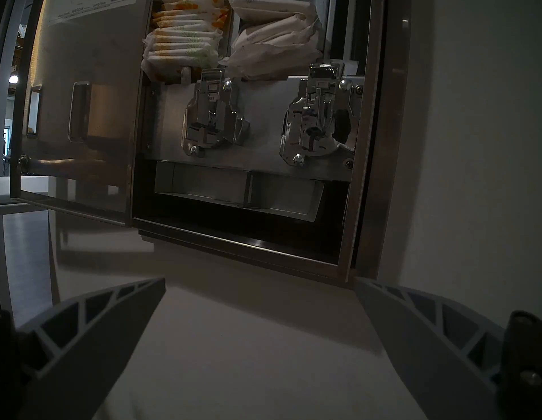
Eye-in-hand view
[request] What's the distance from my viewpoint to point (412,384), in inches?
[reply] Point (412,384) sits about 3.0 inches away.
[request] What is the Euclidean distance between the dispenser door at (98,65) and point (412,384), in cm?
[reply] roughly 49.0 centimetres
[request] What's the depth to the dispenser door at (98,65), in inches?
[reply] The dispenser door at (98,65) sits about 14.3 inches away.
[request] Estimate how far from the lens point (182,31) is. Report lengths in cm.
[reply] I'd say 30.4 centimetres.
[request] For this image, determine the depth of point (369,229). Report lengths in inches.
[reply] Roughly 11.5 inches.
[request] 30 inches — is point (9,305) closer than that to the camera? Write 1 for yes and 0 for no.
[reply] 0
